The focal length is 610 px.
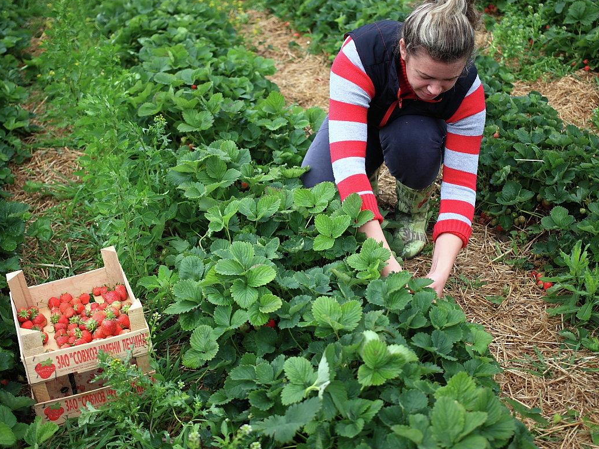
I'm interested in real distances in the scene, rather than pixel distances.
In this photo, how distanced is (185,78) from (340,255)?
1.83 metres

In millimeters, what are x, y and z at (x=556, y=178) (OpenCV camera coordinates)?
(1425, -256, 3341)

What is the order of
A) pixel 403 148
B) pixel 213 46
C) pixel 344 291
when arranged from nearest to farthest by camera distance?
pixel 344 291
pixel 403 148
pixel 213 46

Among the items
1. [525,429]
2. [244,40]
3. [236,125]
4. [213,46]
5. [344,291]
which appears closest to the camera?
[525,429]

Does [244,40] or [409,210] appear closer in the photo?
[409,210]

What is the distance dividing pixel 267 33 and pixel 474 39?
3.67 meters

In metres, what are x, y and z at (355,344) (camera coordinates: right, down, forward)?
(0.19, 0.41, 2.08)

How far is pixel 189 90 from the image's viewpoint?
3.84 meters

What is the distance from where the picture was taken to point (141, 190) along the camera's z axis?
321 centimetres

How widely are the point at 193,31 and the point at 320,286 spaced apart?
308 cm

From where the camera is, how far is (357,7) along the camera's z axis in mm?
5342

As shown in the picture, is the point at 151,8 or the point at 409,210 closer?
the point at 409,210

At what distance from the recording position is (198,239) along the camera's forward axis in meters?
3.05

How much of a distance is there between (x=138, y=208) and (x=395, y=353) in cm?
161

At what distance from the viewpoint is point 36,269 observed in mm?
3242

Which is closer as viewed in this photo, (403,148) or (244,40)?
(403,148)

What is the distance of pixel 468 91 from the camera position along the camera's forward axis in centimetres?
293

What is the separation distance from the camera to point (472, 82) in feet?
9.62

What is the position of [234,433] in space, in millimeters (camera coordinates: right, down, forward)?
(-239, 774, 2264)

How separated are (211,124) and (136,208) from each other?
28.7 inches

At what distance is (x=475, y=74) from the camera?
2.94 meters

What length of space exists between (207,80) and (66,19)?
3.86 ft

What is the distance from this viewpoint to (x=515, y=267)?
3.35 meters
